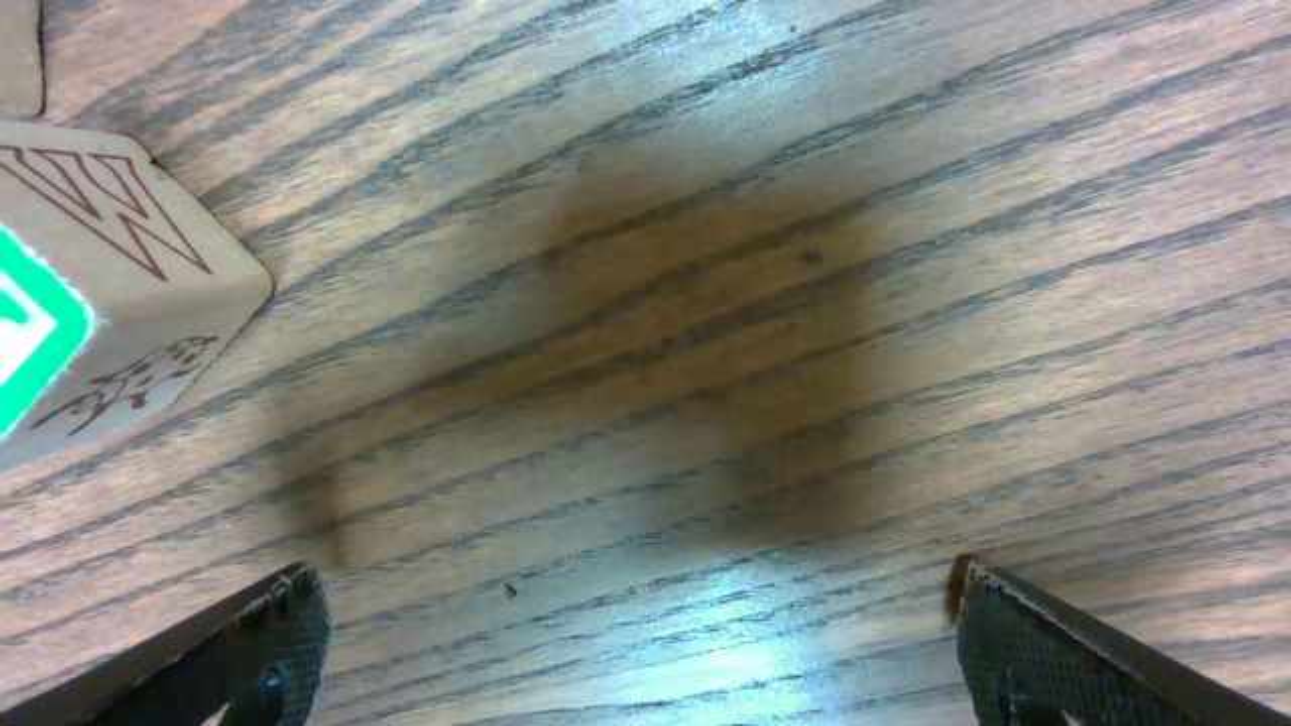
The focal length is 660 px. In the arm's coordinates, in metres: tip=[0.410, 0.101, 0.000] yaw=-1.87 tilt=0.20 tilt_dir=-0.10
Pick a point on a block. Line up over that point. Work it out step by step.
Block: pixel (136, 285)
Going straight down, the gripper lands at: (640, 571)
Gap right in the picture ~ -0.056 m
Gap up in the picture ~ 0.046 m
Picture right, in the arm's axes = (cos(yaw), sin(yaw)) = (cos(-1.87), sin(-1.87)) = (-0.295, -0.956)
Picture up, in the arm's axes = (-sin(yaw), cos(yaw)) = (0.956, -0.295)
Move = gap right * picture right + gap up * picture up = -0.056 * (-0.295, -0.956) + 0.046 * (0.956, -0.295) = (0.060, 0.040) m
Goal = tip + move = (0.410, 0.101) + (0.060, 0.040) = (0.470, 0.141) m
Length of the move = sqrt(0.060**2 + 0.040**2) = 0.072 m
Already lined up (within 0.02 m)? 0.072 >= 0.02, so no
